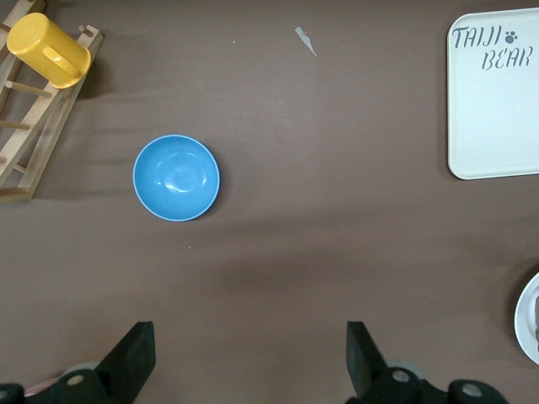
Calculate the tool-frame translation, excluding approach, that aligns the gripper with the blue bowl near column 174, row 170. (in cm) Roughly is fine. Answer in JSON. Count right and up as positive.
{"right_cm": -15, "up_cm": 9}

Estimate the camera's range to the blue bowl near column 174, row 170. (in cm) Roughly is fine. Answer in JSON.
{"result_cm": 54}

